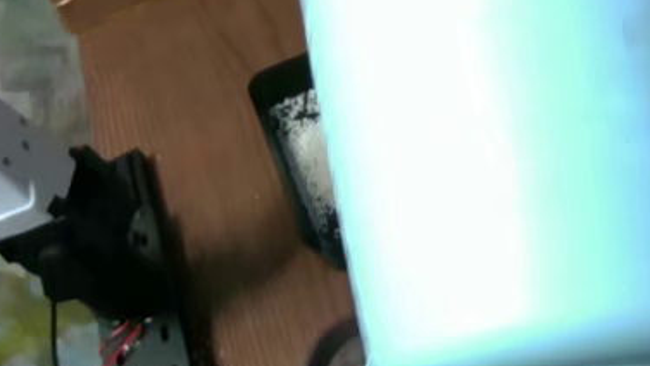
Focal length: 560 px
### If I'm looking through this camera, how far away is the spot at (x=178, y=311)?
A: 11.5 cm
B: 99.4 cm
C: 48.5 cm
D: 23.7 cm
C

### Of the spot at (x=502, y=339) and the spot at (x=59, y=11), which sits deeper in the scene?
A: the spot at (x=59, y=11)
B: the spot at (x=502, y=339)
A

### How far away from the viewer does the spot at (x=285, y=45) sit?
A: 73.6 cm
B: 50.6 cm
A

